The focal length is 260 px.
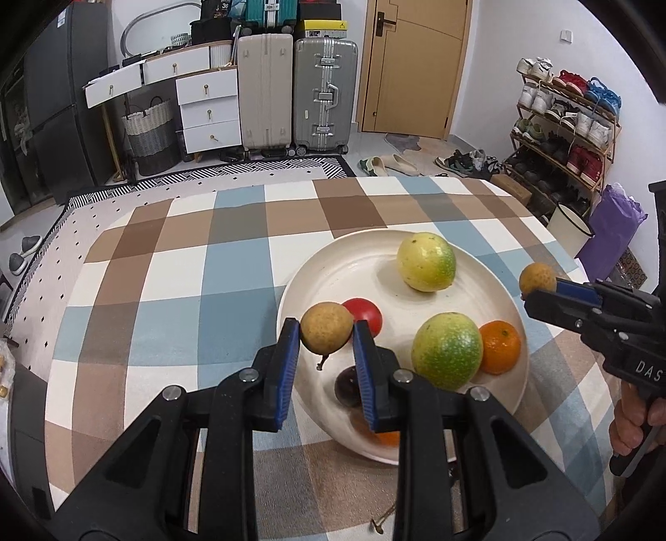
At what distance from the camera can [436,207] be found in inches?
12.94

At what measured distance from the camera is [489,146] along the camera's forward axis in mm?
1926

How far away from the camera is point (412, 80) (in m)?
1.94

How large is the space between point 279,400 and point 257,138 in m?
1.68

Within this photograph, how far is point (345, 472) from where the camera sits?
0.12 metres

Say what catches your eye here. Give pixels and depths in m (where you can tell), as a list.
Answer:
- shoe rack [570, 125]
- woven basket [149, 133]: 1.203 m
- white plate [354, 271]: 0.227 m
- dark plum [346, 387]: 0.138 m
- red tomato [368, 312]: 0.168 m
- wooden door [412, 62]: 1.790 m

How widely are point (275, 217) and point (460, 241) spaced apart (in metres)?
0.22

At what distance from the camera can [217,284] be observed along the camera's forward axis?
8.55 inches

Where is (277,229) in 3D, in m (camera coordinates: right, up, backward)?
(-0.052, 0.034, -0.274)

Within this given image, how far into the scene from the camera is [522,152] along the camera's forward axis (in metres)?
1.27

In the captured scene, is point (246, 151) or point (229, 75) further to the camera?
point (246, 151)

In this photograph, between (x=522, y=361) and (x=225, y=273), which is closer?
(x=522, y=361)

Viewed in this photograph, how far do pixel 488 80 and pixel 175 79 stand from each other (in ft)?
8.86

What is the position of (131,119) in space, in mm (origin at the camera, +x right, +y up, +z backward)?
(-1241, 907, -1085)

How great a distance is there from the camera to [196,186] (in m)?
1.27

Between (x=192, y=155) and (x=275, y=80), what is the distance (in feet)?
2.54

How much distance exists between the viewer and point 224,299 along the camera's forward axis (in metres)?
0.21

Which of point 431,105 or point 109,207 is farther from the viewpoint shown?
point 431,105
